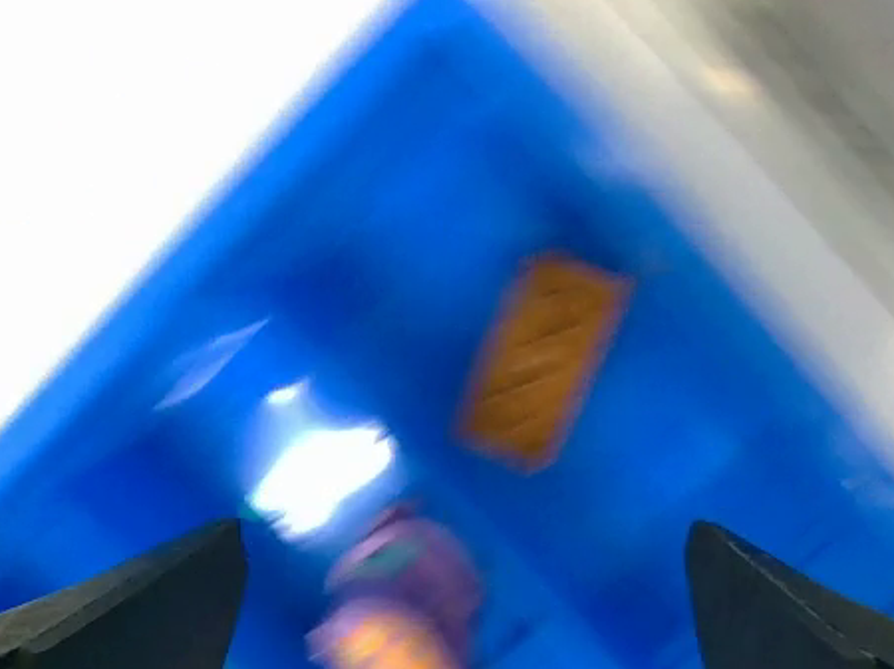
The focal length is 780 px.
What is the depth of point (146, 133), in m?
0.251
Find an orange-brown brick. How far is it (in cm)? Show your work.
Pixel: (541, 358)
Opposite edges: (495, 458), (583, 261)
Size in the image = sqrt((583 - 495)^2 + (458 - 261)^2) = 216 px
True size: about 6.8 cm
Depth = focal length * true size / size in the image = 780 * 6.8 / 216 = 24.6 cm
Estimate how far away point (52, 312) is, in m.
0.265
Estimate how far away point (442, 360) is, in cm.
25.8
